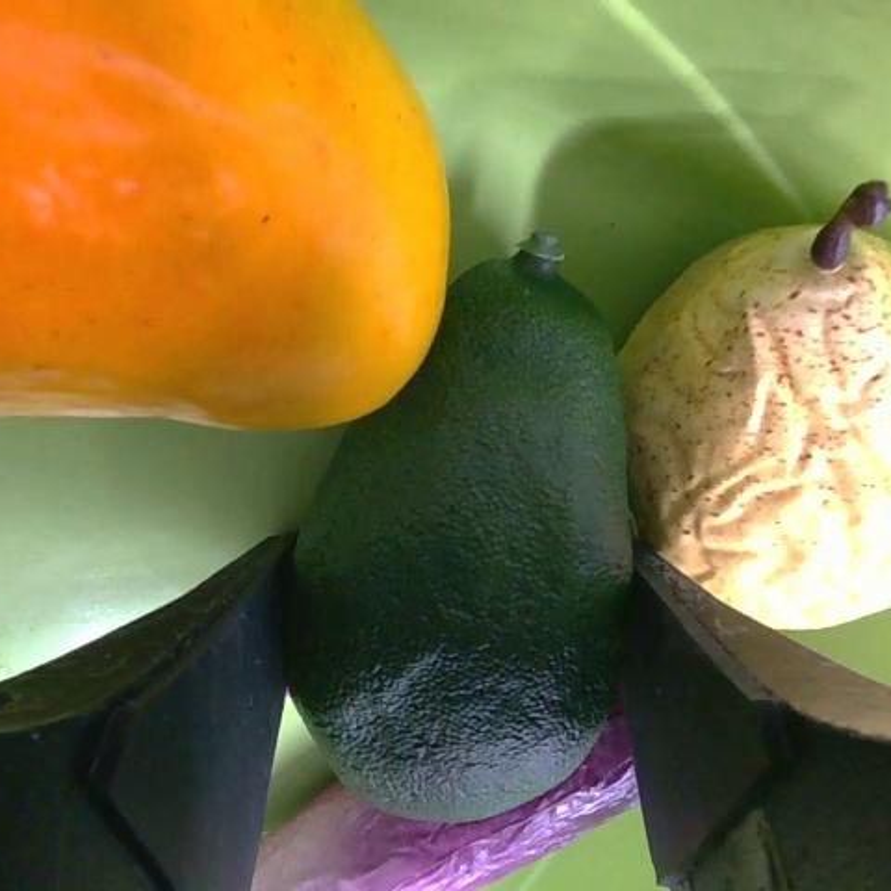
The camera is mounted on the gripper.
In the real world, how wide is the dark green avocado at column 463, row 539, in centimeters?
Probably around 4.9 centimeters.

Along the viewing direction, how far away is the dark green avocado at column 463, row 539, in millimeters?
110 millimeters, roughly.

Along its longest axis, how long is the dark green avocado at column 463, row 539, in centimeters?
It measures roughly 8.4 centimeters.

